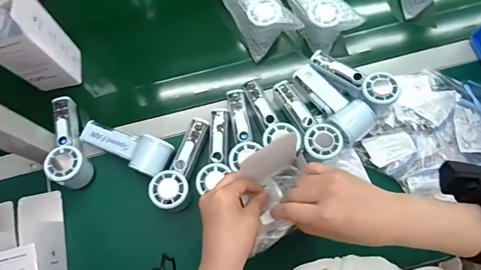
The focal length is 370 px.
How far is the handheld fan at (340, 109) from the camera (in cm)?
62.4
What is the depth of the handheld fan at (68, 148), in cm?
62.0
